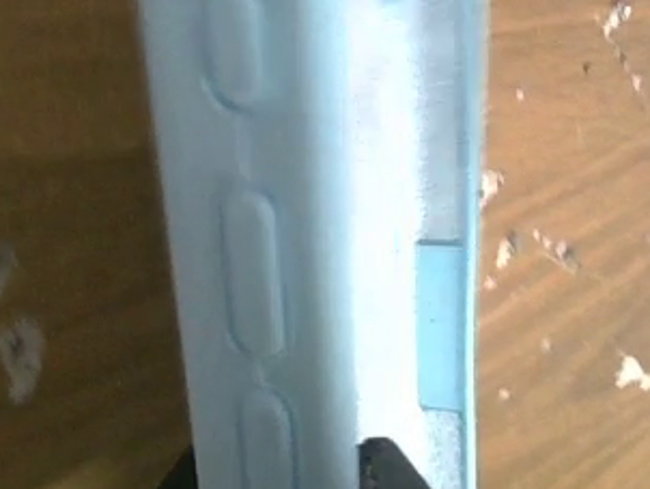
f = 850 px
From the camera's viewpoint, the farther of the spot at pixel x=577, y=63 and the spot at pixel x=72, y=412 is the spot at pixel x=577, y=63.
In camera coordinates, the spot at pixel x=599, y=393 has a depth of 0.195 m.
Out of the spot at pixel x=636, y=7 and the spot at pixel x=33, y=95, closest to the camera is the spot at pixel x=33, y=95.
